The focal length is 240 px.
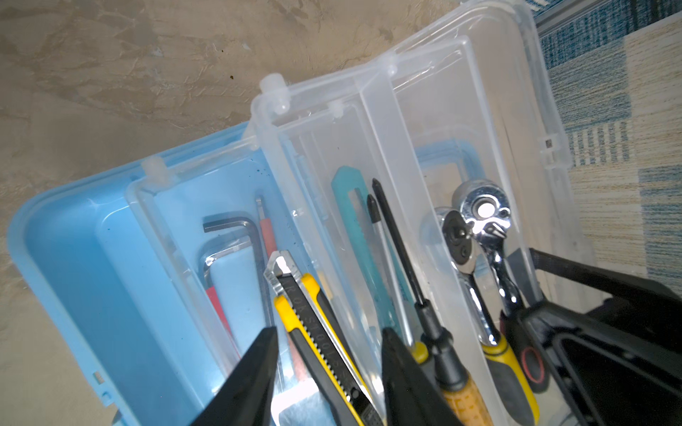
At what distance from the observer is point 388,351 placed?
8.5cm

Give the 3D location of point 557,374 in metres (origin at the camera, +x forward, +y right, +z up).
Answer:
(0.112, 0.108, -0.074)

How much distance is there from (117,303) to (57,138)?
124mm

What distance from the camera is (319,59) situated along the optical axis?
0.886 feet

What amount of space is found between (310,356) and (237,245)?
0.399 ft

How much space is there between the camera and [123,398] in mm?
132

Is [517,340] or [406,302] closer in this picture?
[406,302]

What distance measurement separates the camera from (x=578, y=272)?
0.460 feet

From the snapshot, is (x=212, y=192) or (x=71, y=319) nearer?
(x=71, y=319)

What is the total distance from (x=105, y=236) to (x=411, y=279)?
226mm

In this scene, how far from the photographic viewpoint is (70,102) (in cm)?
18.1

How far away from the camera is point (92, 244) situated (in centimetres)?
17.5

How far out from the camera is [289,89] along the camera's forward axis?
3.35 inches

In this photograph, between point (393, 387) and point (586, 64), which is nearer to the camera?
point (393, 387)

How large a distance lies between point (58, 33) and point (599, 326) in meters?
0.370

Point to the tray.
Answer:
[377,110]

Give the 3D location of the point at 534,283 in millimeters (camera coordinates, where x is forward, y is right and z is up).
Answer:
(143, 125, -44)

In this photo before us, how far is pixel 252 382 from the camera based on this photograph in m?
0.068
